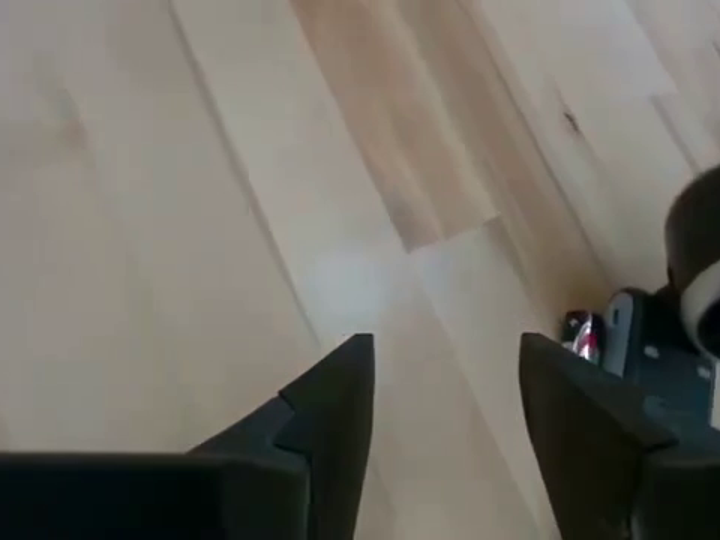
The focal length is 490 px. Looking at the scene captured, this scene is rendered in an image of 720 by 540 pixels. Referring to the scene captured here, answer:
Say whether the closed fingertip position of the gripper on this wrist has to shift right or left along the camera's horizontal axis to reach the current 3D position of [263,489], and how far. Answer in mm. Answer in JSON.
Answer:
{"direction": "left", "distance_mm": 29}

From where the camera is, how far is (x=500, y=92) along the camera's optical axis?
0.22m

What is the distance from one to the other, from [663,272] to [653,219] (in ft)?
0.08

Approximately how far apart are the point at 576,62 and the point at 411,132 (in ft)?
0.34

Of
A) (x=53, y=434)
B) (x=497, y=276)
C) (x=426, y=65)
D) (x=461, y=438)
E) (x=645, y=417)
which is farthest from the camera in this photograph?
(x=426, y=65)

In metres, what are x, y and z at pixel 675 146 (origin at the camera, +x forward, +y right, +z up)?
(0.230, 0.158, 0.062)

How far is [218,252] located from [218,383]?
0.143 ft

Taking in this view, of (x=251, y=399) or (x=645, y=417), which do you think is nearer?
(x=645, y=417)

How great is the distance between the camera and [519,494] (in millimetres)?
166

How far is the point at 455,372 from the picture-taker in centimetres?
17.4

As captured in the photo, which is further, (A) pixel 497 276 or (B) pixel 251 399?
(A) pixel 497 276

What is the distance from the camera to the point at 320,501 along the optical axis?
0.213 ft

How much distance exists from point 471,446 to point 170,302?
113 mm

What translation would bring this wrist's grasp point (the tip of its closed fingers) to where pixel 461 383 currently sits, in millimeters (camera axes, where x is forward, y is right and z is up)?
(66, 17, -22)

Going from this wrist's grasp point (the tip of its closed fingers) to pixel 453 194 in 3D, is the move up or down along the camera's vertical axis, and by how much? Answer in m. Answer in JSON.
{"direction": "up", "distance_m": 0.050}

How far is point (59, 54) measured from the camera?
17.9 centimetres

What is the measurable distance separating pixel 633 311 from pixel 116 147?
191mm

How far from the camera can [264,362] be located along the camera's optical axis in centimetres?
16.3

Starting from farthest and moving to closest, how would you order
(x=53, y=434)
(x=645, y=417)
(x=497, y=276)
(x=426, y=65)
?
(x=426, y=65) → (x=497, y=276) → (x=53, y=434) → (x=645, y=417)

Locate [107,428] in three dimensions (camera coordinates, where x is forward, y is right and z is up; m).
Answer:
(0.149, -0.074, -0.047)

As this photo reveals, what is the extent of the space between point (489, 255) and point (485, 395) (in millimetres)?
54

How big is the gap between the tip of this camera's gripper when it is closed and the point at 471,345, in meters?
0.07

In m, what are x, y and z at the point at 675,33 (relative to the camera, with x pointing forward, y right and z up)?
(0.254, 0.174, 0.131)

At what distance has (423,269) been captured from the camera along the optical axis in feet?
0.60

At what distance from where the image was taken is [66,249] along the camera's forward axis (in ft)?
0.53

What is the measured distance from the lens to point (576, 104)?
0.734 ft

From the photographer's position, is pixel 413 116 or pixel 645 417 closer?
pixel 645 417
